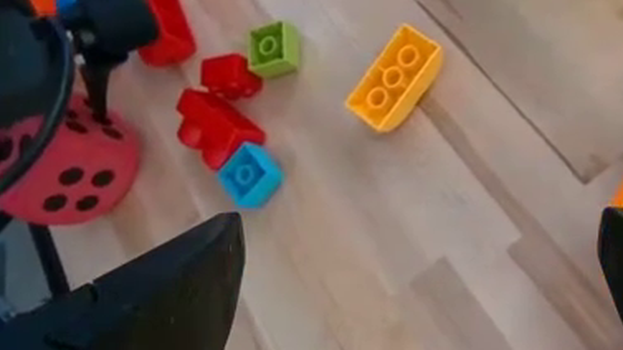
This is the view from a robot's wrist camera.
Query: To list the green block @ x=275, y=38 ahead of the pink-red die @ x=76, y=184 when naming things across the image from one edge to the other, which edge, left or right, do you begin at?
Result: Right.
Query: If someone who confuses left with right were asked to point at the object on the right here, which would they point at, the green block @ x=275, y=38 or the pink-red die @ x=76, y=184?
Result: The pink-red die.
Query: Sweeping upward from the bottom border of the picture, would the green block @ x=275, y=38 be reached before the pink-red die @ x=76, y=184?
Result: No.
